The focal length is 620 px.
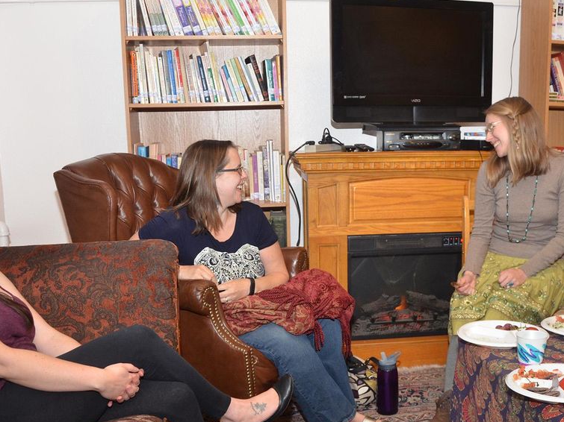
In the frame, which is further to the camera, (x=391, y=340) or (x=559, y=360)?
(x=391, y=340)

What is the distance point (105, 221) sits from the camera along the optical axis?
7.72 ft

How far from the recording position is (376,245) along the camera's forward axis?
2.86m

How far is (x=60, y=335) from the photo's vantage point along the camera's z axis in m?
1.68

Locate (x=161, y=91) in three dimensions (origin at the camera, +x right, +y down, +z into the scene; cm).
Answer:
(-57, -57, 298)

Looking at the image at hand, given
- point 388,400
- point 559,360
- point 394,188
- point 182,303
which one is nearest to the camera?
point 559,360

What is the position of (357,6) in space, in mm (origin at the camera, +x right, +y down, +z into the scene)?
(359, -973, 2923)

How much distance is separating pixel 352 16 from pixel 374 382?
1.69m

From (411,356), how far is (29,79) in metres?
2.32

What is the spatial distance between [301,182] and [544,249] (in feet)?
4.43

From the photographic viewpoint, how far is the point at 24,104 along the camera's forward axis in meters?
3.18

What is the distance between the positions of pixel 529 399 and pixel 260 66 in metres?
2.15

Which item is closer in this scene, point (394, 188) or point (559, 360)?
point (559, 360)

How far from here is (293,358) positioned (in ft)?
6.59

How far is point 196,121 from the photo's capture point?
10.7 ft

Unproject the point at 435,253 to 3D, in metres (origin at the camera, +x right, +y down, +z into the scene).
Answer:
(0.73, 0.20, 2.90)

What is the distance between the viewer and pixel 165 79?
299cm

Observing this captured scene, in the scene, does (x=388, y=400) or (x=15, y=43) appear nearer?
(x=388, y=400)

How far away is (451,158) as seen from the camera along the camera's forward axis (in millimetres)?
2816

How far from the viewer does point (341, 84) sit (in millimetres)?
2965

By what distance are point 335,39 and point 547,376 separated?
1.99m

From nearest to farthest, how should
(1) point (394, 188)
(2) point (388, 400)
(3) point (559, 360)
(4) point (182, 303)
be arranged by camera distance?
(3) point (559, 360) < (4) point (182, 303) < (2) point (388, 400) < (1) point (394, 188)

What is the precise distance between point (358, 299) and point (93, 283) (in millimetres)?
1478
